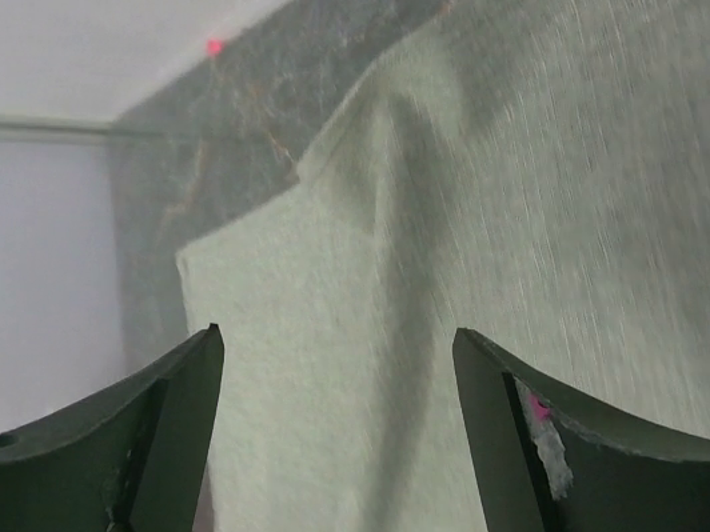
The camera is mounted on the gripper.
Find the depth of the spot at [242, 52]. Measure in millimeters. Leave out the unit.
360

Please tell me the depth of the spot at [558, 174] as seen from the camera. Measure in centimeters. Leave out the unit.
18.0

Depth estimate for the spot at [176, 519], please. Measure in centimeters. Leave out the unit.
10.7

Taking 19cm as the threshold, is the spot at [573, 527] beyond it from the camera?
No.

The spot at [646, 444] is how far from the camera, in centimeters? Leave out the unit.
7.1

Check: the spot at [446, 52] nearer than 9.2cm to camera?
No.

